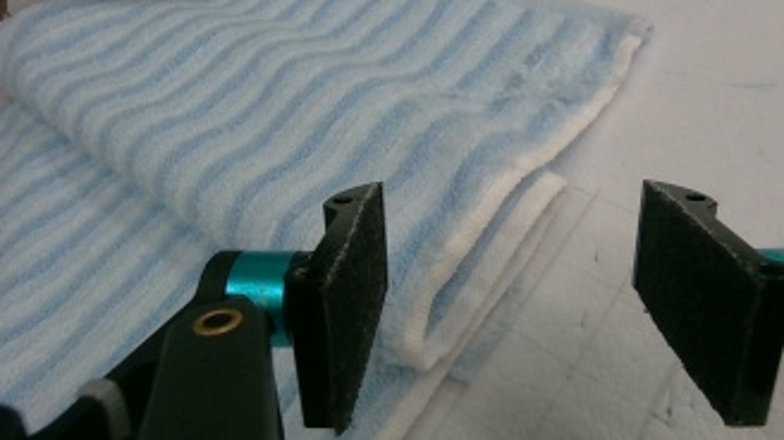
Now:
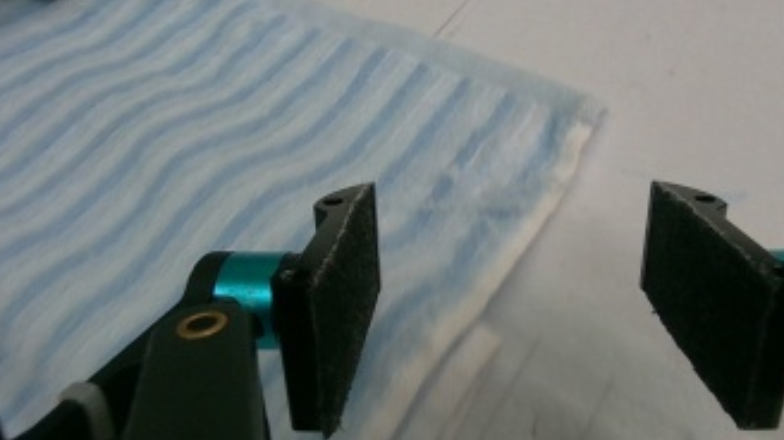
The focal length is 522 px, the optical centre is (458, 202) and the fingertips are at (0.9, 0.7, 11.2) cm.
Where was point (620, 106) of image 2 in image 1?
[664, 23]
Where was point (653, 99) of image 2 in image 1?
[693, 16]
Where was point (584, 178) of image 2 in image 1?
[634, 76]
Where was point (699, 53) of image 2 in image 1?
out of view
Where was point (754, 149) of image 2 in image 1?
[782, 50]
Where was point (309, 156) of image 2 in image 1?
[396, 71]
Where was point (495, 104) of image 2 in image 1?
[556, 25]
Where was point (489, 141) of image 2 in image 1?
[552, 51]
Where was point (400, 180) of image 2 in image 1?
[476, 83]
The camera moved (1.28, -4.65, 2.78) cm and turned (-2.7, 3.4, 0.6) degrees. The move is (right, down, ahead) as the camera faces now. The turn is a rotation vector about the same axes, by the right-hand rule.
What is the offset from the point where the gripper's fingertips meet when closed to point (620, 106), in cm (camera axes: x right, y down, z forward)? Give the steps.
Same point in image 1: (664, 23)
Lens distortion: small
With the camera's turn undone = (664, 23) rotated by (2.7, -3.4, -0.6) degrees = (630, -3)
Shift in y = -3 - 106 = -109 px
Pixels from centre = -3 - 202 = -205 px
Depth = (focal length * move down - pixels from centre * move ahead) / shift = (522 * (-4.65) - (-205) * 2.78) / (-109) = (-2427.3 - (-569.9)) / (-109) = -1857.4 / (-109) = 17.0 cm
Right of the camera = (x - centre x) * depth / focal length = (620 - 458) * 17.0 / 522 = 5.3 cm
Down from the camera = (y - centre y) * depth / focal length = (106 - 202) * 17.0 / 522 = -3.1 cm
From the fingertips = (right, down, depth) - fingertips = (5.3, -3.1, 17.0) - (0.9, 0.7, 11.2) = (4.4, -3.8, 5.8) cm
Is that point where the fingertips would close? no
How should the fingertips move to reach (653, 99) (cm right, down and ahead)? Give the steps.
Same point in image 1: (693, 16)
Lens distortion: small
With the camera's turn undone = (693, 16) rotated by (2.7, -3.4, -0.6) degrees = (658, -10)
Shift in y = -10 - 99 = -109 px
Pixels from centre = -10 - 202 = -212 px
Depth = (focal length * move down - pixels from centre * move ahead) / shift = (522 * (-4.65) - (-212) * 2.78) / (-109) = (-2427.3 - (-589.36)) / (-109) = -1837.94 / (-109) = 16.9 cm
Right of the camera = (x - centre x) * depth / focal length = (653 - 458) * 16.9 / 522 = 6.3 cm
Down from the camera = (y - centre y) * depth / focal length = (99 - 202) * 16.9 / 522 = -3.3 cm
From the fingertips = (right, down, depth) - fingertips = (6.3, -3.3, 16.9) - (0.9, 0.7, 11.2) = (5.4, -4.0, 5.7) cm
Is that point where the fingertips would close? no
